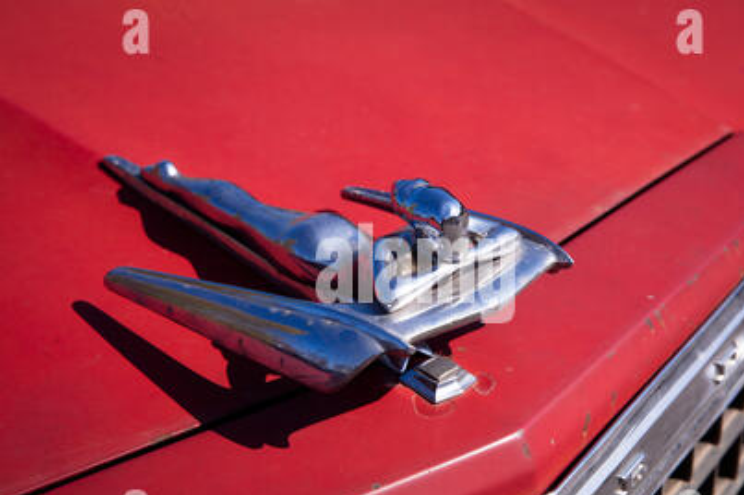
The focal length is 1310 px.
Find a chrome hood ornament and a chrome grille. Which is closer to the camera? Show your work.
Chrome hood ornament: at (338, 279), depth: about 59.5 cm
Chrome grille: at (689, 436), depth: about 67.7 cm
Compare the depths: 59.5 < 67.7
Closer: chrome hood ornament
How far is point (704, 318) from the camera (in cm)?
68.2
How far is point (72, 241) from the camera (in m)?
0.655
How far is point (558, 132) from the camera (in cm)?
75.7
